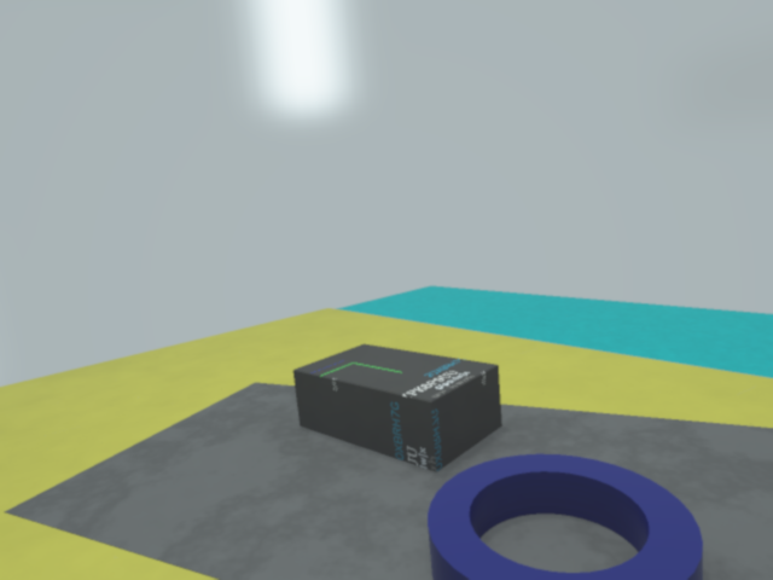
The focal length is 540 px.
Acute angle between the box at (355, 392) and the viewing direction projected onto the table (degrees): 47 degrees
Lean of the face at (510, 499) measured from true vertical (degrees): 0 degrees
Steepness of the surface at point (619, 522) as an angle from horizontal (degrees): 90 degrees
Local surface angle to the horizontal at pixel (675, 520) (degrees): 0 degrees
